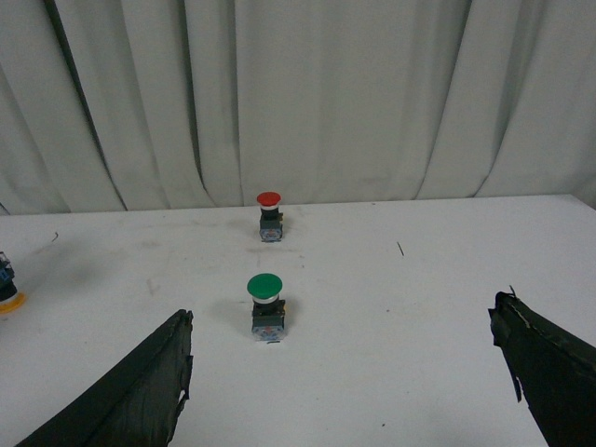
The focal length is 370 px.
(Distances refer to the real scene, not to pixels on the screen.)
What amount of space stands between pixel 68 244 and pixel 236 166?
0.311 metres

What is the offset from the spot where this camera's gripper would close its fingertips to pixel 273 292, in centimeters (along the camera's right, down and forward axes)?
(-3.4, 4.6, 29.0)

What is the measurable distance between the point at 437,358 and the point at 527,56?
48.4 centimetres

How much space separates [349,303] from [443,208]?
0.322 m

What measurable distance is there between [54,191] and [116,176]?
0.412ft

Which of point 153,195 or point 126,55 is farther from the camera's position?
point 153,195

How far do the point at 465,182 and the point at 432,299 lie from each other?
308 mm

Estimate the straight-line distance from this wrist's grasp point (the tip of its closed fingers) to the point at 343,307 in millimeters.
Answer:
385

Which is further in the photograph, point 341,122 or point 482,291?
point 341,122

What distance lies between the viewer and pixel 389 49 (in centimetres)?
55.2

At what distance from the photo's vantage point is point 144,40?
0.524 meters

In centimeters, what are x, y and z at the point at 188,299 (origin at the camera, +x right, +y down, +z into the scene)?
(-14.7, 9.6, 49.6)

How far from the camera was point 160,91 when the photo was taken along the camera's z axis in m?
0.567

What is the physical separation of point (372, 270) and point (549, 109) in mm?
404

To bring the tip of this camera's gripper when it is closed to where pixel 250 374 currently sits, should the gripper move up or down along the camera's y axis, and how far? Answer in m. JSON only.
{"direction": "down", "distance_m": 0.133}

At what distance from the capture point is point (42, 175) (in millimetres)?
651

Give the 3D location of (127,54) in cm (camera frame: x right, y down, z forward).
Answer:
(-25.7, -26.1, 55.2)

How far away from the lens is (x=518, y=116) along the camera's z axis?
1.990 feet

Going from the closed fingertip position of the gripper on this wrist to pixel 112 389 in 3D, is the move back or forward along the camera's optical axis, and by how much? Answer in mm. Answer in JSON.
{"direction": "back", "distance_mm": 33}

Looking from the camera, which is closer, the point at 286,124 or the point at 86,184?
the point at 286,124

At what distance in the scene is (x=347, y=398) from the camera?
36.5 cm

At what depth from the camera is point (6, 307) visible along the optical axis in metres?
0.484

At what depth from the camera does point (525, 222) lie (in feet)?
2.106

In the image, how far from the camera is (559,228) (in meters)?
0.622

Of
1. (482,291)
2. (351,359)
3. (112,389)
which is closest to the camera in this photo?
(112,389)

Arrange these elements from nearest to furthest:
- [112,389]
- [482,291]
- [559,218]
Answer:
1. [112,389]
2. [482,291]
3. [559,218]

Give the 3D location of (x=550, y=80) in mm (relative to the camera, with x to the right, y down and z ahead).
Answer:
(395, -231, 575)
